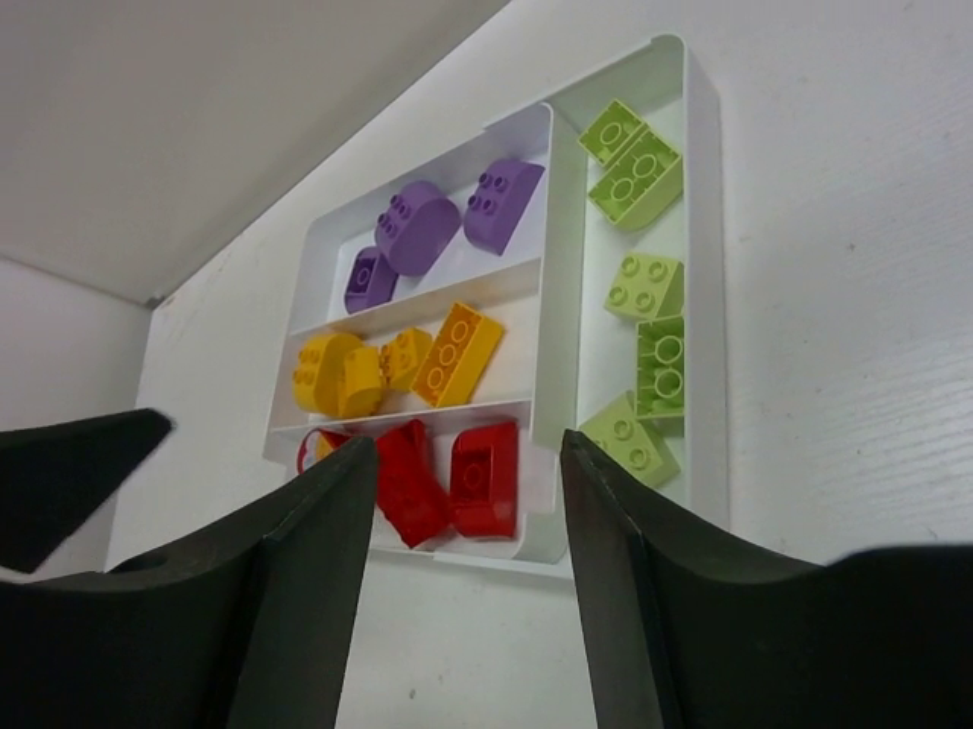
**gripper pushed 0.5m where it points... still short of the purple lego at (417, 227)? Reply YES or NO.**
NO

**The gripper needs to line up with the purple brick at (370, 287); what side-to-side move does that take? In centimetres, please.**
left 8.2cm

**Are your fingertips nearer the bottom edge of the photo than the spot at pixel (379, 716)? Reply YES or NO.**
NO

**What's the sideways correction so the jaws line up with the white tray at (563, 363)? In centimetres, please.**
right 4.5cm

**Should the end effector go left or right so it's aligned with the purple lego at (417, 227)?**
left

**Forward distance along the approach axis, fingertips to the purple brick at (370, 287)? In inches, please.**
9.9in

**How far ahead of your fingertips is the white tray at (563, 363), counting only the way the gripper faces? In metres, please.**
0.124m

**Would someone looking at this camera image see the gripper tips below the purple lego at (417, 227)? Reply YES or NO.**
YES

